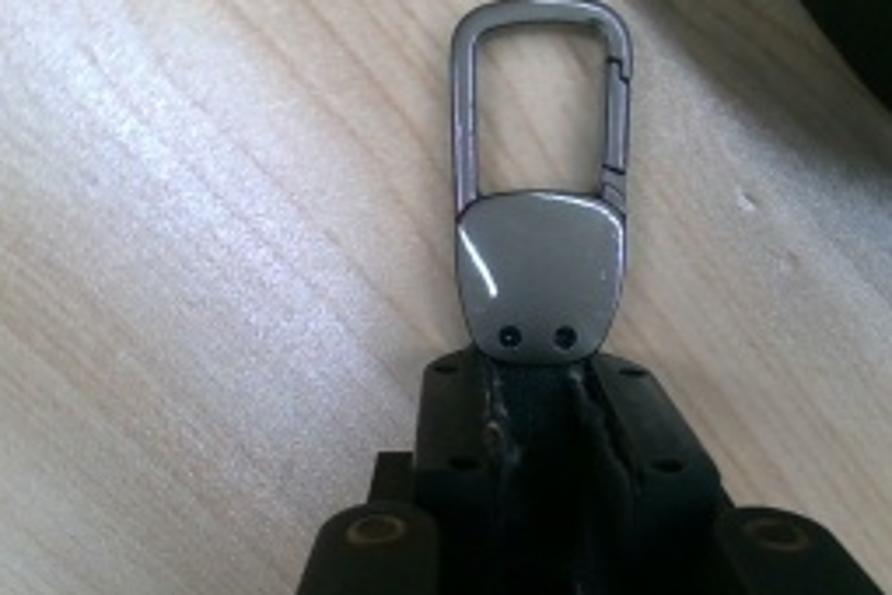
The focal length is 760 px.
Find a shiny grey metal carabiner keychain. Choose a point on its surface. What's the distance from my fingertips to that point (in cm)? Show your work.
Where the fingertips would meet: at (527, 432), depth ~ 11.2 cm
Shiny grey metal carabiner keychain: at (543, 239), depth ~ 7.9 cm
Forward = object depth - fingertip depth = 7.9 - 11.2 = -3.3 cm
Right of the fingertips ~ -0.1 cm
Down from the fingertips ~ -2.2 cm
Straight-line distance = sqrt(forward**2 + right**2 + down**2) = sqrt((-3.3)**2 + (-0.1)**2 + (-2.2)**2) = 4.0 cm
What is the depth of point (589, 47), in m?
0.092
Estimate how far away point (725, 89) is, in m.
0.093
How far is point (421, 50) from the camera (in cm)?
9.3
